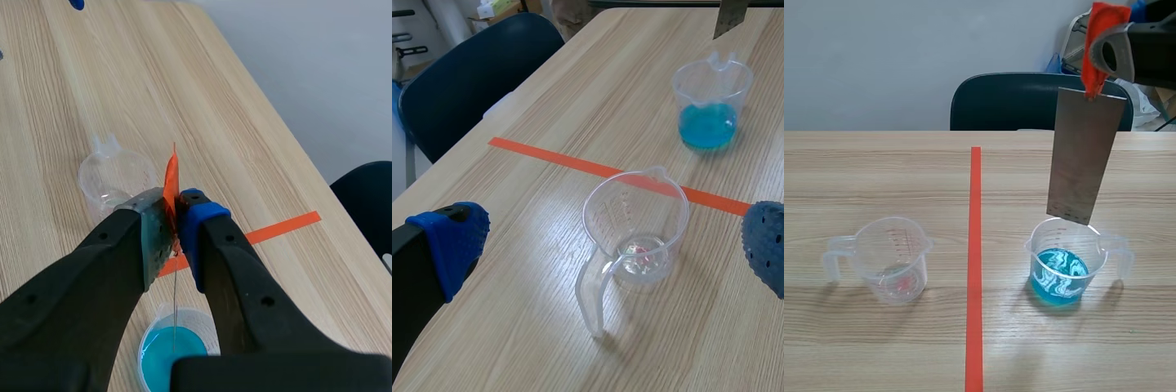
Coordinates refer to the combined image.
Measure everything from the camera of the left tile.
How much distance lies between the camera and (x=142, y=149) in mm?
543

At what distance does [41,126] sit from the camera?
1.701 ft

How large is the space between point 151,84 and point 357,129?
0.740 meters

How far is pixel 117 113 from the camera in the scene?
0.573m

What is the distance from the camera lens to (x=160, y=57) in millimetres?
685

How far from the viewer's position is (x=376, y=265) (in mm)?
526

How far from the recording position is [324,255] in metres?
0.513

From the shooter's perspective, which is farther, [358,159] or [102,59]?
[358,159]

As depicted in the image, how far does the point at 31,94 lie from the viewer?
0.548 meters

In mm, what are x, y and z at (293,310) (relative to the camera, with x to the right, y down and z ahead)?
(19, 23, 63)

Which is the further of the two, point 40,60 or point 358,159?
point 358,159

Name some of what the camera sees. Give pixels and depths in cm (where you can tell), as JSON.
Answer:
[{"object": "strip", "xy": [284, 227], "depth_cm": 52.5}, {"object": "blue beaker", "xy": [173, 353]}]

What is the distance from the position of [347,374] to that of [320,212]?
0.555m

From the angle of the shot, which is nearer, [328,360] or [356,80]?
[328,360]

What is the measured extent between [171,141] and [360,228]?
41.3cm

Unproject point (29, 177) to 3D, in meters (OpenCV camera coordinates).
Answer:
(-0.240, -0.027, 0.467)

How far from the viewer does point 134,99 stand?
23.60 inches

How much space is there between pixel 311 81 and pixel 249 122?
43.6 centimetres
